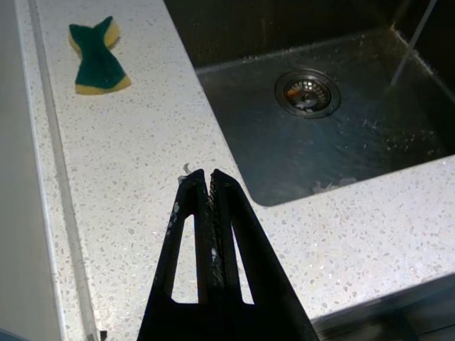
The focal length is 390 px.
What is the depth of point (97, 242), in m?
0.307
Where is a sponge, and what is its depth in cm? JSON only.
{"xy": [102, 77], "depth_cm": 37.8}
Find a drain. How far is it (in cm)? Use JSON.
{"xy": [307, 94], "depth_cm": 67.4}
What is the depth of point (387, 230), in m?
0.315
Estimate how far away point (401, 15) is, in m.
0.697
